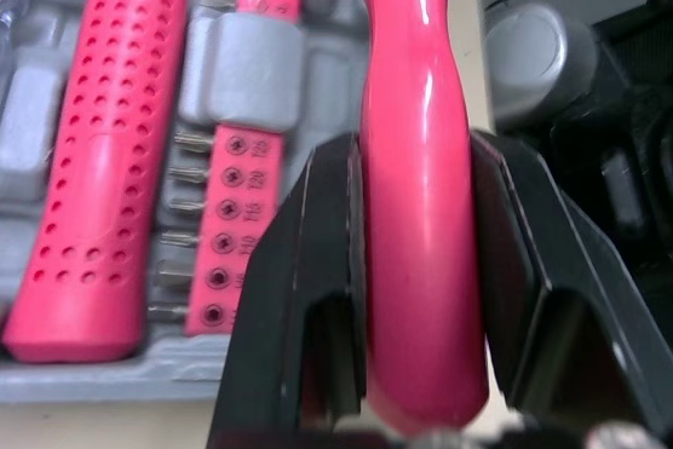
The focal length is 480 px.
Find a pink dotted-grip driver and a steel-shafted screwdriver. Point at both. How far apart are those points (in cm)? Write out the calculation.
Pink dotted-grip driver: at (102, 153), depth ≈ 9.3 cm
Steel-shafted screwdriver: at (413, 286), depth ≈ 7.1 cm
Offset in the image plane ≈ 6.4 cm
Depth offset = 9.3 − 7.1 = 2.2 cm
Total distance = √(offset in the image plane² + depth offset²) = √(6.4² + 2.2²) = 6.8 cm
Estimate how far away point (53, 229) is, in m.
0.089
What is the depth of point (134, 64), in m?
0.100
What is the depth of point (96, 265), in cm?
8.7
